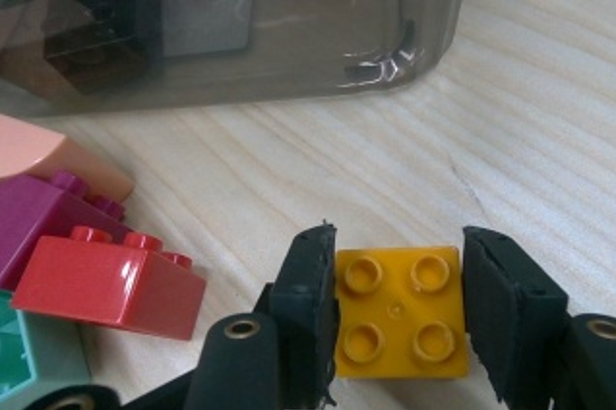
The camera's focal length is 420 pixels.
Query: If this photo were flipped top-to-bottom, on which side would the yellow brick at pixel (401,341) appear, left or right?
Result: right
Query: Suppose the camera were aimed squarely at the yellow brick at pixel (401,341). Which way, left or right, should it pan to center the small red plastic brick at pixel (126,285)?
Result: left
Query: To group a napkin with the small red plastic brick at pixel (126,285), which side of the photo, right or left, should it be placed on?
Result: left
